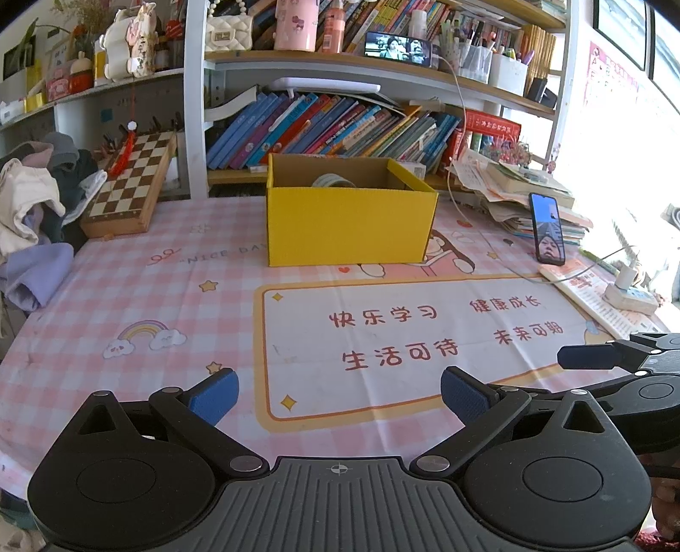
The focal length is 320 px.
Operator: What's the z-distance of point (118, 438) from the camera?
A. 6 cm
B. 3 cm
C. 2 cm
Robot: A.
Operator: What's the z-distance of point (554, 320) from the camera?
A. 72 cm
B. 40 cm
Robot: B.
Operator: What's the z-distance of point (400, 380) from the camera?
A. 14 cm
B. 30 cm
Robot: B.
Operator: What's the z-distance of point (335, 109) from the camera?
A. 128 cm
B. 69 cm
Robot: B.
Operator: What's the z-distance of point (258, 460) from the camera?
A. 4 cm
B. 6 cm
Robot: B.
